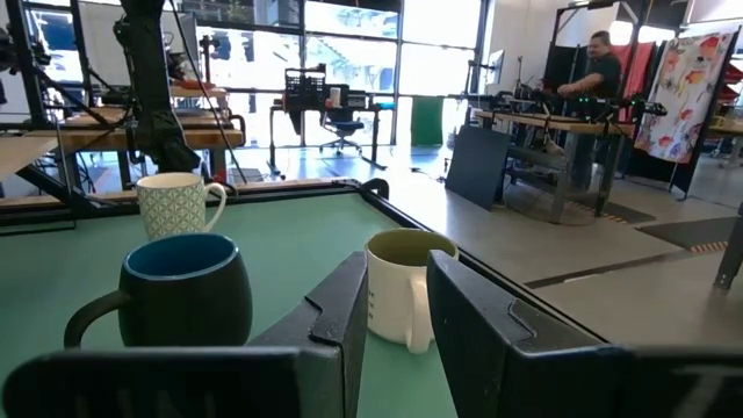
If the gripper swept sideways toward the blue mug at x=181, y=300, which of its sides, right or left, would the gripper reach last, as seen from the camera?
left

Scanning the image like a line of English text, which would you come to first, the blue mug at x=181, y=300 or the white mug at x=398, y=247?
the blue mug

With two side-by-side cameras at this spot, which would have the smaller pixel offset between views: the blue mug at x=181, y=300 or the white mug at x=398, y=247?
the white mug

